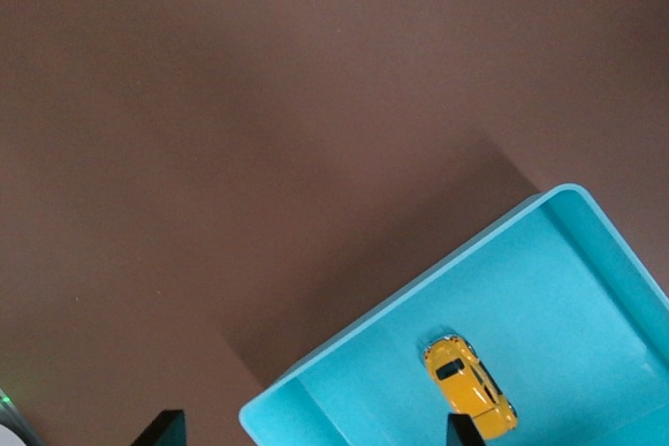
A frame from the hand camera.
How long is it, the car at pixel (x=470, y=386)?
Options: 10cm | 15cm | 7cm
10cm
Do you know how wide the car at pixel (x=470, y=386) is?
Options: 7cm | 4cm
4cm
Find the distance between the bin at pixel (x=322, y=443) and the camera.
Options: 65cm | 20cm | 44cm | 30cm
44cm
